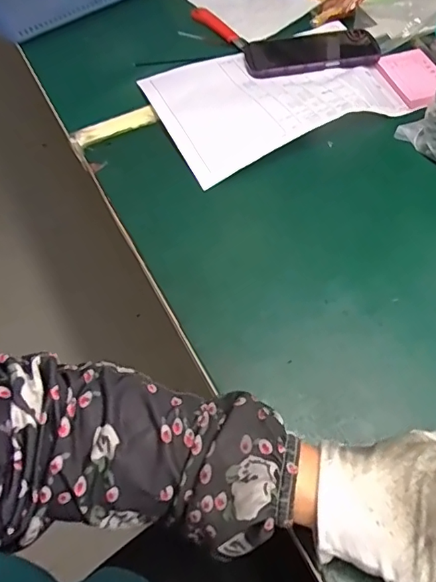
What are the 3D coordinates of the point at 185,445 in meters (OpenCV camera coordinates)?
(-0.015, 0.081, 0.301)

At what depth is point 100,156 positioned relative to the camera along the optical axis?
0.532 metres

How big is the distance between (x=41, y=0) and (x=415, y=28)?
0.511 m

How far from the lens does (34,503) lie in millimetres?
306

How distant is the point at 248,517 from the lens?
0.942 feet

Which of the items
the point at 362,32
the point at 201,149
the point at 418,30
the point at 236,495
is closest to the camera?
the point at 236,495

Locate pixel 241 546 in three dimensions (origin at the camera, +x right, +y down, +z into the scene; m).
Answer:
(0.017, 0.135, 0.303)

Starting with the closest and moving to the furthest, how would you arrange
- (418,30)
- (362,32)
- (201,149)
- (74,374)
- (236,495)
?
(236,495)
(74,374)
(201,149)
(418,30)
(362,32)

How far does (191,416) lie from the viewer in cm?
30.9

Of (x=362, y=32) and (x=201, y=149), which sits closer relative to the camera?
(x=201, y=149)

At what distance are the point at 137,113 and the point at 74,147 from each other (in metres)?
0.081

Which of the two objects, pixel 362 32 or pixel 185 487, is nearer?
pixel 185 487

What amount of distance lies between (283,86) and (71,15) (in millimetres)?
366

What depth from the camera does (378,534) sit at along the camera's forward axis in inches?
10.69

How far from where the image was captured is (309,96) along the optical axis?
1.724ft

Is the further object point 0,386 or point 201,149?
point 201,149

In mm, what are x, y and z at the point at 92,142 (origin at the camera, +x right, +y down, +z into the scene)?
(-134, -165, 545)

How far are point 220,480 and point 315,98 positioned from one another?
1.332 feet

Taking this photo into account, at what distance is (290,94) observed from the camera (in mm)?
532

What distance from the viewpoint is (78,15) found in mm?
721

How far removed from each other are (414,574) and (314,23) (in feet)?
2.090

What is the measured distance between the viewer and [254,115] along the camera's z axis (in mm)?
522

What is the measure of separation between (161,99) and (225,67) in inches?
4.07
